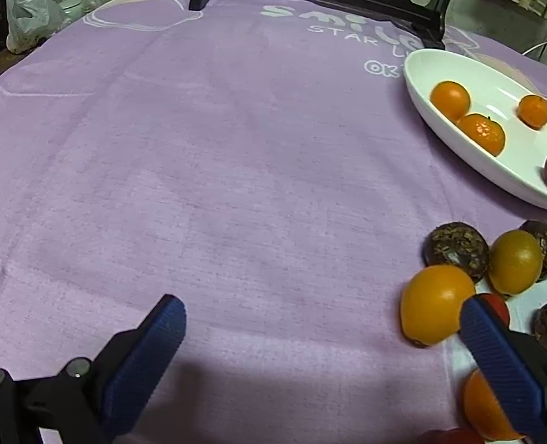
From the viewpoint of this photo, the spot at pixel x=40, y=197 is 16.6 centimetres away.
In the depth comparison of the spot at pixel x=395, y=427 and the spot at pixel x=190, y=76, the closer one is the spot at pixel x=395, y=427.
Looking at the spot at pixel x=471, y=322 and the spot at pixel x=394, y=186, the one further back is the spot at pixel x=394, y=186.
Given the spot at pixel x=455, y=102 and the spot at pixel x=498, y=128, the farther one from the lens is the spot at pixel x=455, y=102.
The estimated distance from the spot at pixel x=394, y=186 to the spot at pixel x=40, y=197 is 22.2 centimetres.
